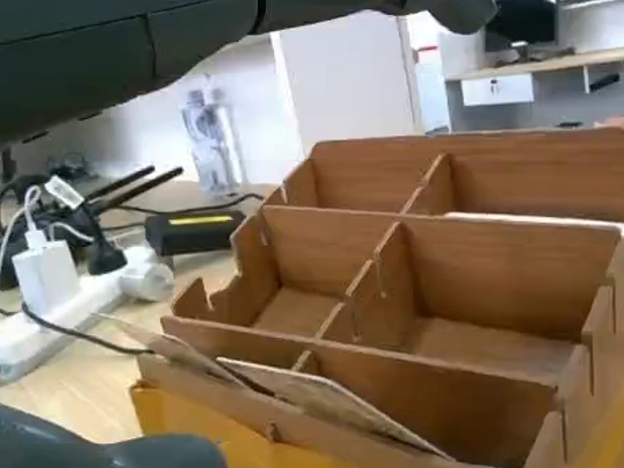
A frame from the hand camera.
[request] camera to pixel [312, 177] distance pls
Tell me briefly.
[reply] I'd estimate 0.363 m.
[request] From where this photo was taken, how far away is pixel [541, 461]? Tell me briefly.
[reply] It's roughly 0.165 m from the lens.
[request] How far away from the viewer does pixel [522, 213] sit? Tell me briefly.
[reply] Roughly 0.284 m.
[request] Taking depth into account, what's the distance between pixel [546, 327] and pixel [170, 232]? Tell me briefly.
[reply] Best guess: 0.414 m.
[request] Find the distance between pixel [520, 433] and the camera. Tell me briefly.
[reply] It's roughly 0.194 m from the lens.
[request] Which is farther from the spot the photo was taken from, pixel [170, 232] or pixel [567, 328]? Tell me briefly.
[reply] That's pixel [170, 232].
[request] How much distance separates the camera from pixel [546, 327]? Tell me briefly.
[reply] 0.251 m or so.
